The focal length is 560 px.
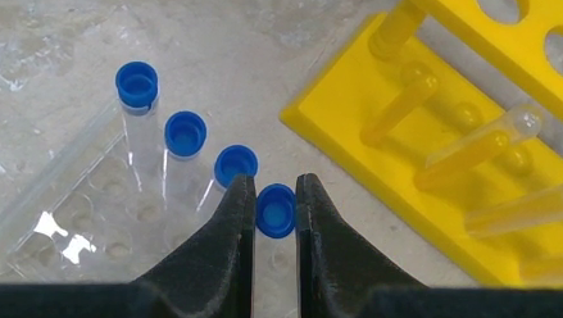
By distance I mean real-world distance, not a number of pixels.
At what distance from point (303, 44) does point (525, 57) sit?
116 mm

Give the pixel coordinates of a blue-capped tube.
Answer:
[275,213]

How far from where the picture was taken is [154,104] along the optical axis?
0.594 ft

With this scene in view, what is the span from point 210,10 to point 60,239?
0.421 ft

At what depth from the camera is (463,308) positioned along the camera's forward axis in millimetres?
34

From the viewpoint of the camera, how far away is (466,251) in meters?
0.254

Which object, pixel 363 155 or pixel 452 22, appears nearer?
pixel 452 22

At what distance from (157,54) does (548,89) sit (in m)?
0.171

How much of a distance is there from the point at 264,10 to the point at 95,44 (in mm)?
85

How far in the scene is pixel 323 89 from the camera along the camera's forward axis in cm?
26.0

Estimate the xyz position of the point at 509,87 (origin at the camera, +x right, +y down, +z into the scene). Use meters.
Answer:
(0.122, -0.038, 0.294)

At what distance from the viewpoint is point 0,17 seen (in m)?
0.253

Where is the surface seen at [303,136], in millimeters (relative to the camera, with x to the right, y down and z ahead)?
(10, -11, 265)

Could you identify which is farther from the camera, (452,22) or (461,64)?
(461,64)

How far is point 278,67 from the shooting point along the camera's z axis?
274 mm

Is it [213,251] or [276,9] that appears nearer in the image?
[213,251]

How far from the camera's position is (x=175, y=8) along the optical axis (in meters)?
0.271

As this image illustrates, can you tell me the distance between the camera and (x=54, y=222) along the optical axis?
9.29 inches

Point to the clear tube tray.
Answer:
(64, 223)
